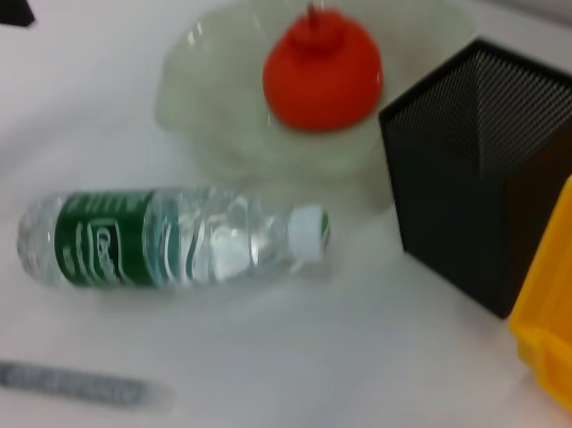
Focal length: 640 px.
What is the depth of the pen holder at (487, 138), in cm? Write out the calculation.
True span ≈ 12.2 cm
Edges: (420, 260), (527, 58)
Span in pixels = √((527 − 420)² + (260 − 58)²) = 229 px
Distance = focal length × true span / span in pixels = 640 × 12.2 / 229 = 34.1 cm
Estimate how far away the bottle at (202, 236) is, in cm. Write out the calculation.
True span ≈ 18.2 cm
Edges: (17, 245), (328, 231)
Span in pixels = √((328 − 17)² + (245 − 231)²) = 311 px
Distance = focal length × true span / span in pixels = 640 × 18.2 / 311 = 37.5 cm
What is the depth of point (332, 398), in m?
0.33
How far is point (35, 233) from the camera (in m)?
0.37
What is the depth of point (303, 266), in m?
0.39
